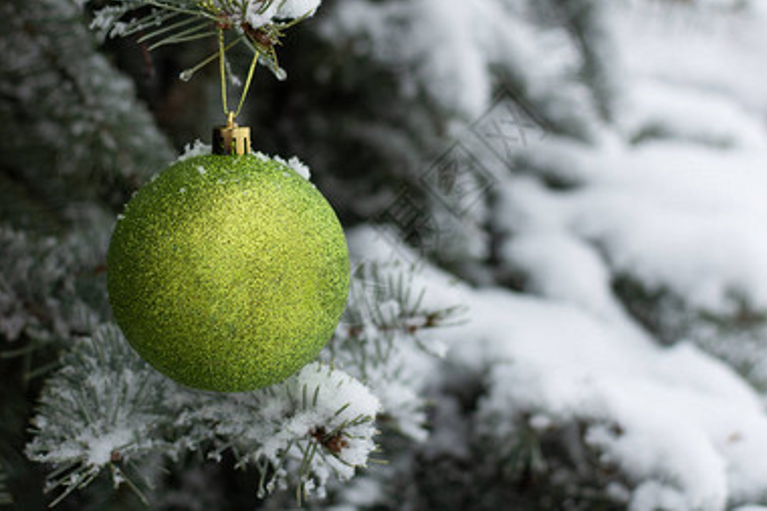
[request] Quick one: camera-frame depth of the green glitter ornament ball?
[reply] roughly 28.3 cm
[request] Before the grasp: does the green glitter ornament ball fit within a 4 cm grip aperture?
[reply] no
